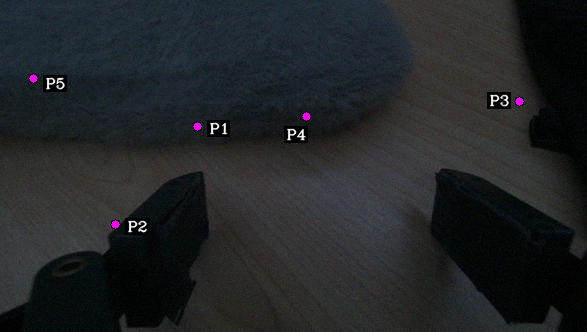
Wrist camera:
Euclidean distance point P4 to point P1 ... 4.2 centimeters
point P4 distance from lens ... 11.2 centimeters
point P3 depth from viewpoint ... 13.0 centimeters
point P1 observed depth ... 11.4 centimeters
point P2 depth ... 10.5 centimeters
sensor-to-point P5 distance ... 10.2 centimeters
